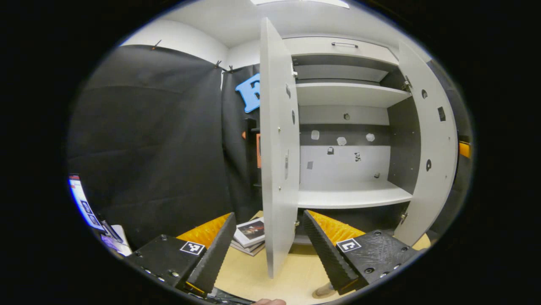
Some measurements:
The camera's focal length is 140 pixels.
Input: Say the depth of the cabinet seen at (350, 197).
Output: 40.8 cm
Input: Do you think the surface at (322, 156) or the surface at (231, 68) is closer to the camera?
Output: The surface at (322, 156)
Input: So how far away from us is the surface at (296, 59) in this picture?
Output: 39.4 cm
Input: Who's closer to the camera, the surface at (323, 120) or the surface at (209, 143)?
Output: The surface at (323, 120)
Input: In terms of depth, which comes first from the camera: the surface at (273, 75) or the surface at (183, 84)?
Output: The surface at (273, 75)
Input: Distance, the surface at (183, 84) to the cabinet seen at (350, 197)?
Output: 113.6 cm
Input: Find the distance between the surface at (322, 156) and the surface at (323, 120).
Output: 19.4 cm
